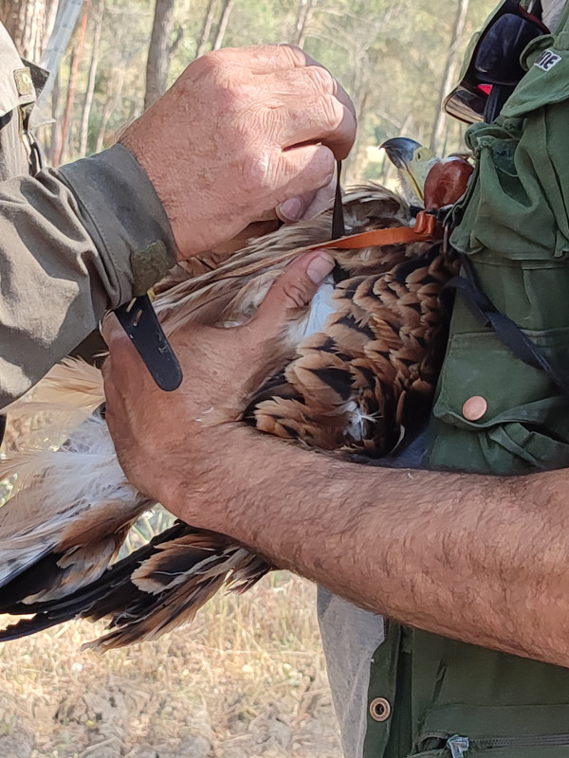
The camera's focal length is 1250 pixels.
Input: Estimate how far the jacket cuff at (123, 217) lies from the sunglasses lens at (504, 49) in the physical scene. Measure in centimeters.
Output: 24.3
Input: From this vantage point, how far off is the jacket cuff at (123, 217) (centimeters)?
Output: 67.0
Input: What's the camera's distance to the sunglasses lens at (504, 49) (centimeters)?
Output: 72.3
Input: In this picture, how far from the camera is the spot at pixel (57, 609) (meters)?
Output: 0.809
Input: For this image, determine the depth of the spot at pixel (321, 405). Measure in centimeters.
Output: 76.1
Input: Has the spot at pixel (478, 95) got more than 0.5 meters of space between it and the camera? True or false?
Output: true
